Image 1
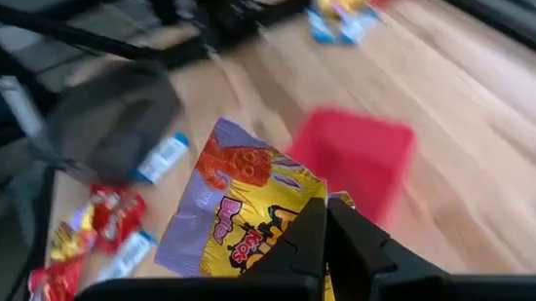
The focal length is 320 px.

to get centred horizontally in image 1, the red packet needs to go right.
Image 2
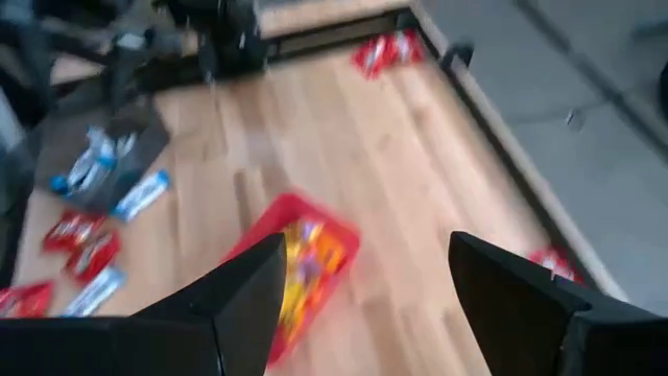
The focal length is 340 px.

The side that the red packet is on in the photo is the left.
